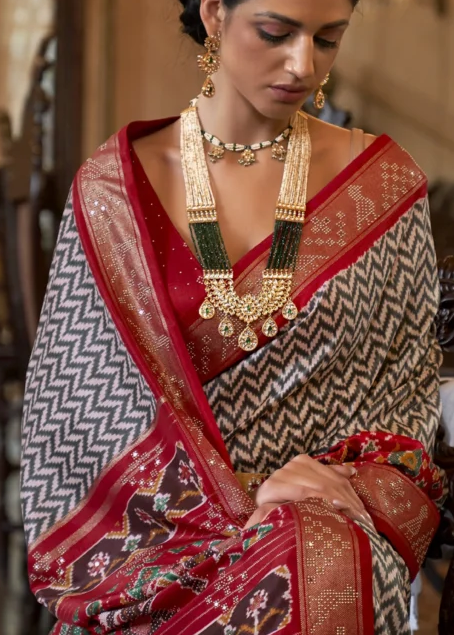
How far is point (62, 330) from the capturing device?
84.8 inches

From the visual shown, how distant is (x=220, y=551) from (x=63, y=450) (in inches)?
16.4

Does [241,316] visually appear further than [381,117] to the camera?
No

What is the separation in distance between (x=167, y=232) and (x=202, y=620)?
28.2 inches

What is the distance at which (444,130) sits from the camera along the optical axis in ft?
26.9

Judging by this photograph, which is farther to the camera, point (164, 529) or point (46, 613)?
point (46, 613)

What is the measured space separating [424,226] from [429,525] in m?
0.55

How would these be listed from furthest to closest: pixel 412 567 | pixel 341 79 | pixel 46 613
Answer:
1. pixel 341 79
2. pixel 46 613
3. pixel 412 567

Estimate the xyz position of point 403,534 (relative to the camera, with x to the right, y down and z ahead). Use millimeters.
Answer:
(252, 310, 1892)

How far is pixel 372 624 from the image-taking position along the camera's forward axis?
5.48 feet

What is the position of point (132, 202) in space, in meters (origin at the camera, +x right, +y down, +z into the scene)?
(-0.15, -0.19, 2.18)

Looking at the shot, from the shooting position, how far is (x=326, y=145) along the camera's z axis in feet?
7.66

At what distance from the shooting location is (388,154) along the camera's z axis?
2.30 metres

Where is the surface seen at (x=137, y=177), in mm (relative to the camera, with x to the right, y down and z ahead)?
(-151, -235, 2255)

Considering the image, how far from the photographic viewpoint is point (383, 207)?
2209mm

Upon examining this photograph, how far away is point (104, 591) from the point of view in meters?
1.92

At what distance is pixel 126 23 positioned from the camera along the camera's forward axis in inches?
320

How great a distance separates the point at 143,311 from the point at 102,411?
0.56ft

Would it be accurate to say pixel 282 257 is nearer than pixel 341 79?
Yes

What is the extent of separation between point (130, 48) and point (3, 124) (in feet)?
11.3

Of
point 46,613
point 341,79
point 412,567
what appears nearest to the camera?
point 412,567

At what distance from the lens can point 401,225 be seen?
221 centimetres

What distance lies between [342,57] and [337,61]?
0.53 feet
